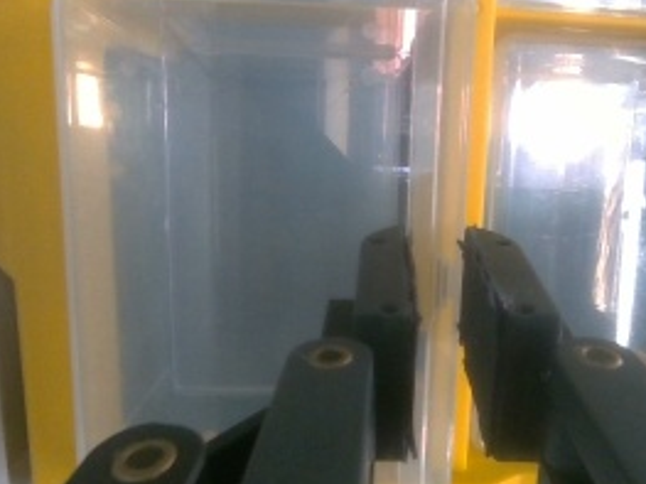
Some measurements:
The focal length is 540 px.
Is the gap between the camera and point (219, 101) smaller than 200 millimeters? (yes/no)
Yes

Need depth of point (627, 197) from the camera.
130 millimeters

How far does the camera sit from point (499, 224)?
130 millimeters

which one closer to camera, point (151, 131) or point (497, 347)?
Point (497, 347)

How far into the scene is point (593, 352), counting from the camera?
66 millimeters

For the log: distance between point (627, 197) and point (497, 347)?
86 millimeters

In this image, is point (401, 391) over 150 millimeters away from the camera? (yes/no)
No

